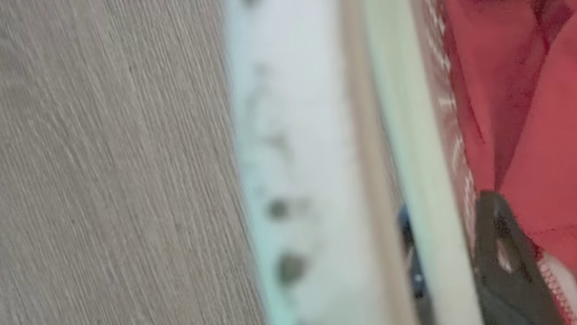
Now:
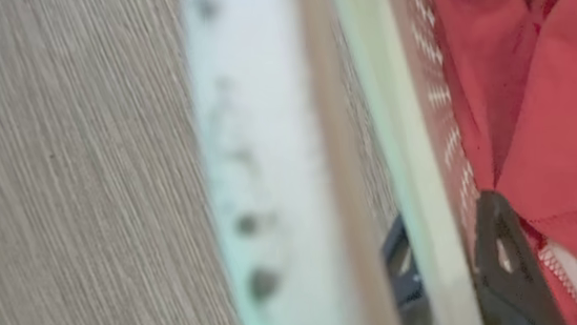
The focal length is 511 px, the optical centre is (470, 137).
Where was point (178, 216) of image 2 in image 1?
out of view
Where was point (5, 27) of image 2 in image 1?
out of view
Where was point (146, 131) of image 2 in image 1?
out of view
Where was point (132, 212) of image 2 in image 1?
out of view
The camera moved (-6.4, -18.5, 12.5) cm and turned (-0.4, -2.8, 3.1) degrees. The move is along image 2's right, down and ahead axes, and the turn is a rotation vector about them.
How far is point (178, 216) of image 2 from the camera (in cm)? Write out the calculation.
Match in image 1: out of view, so can't triangulate
Depth ≈ 22.2 cm
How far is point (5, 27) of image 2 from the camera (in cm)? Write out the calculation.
Match in image 1: out of view, so can't triangulate
Depth ≈ 21.7 cm
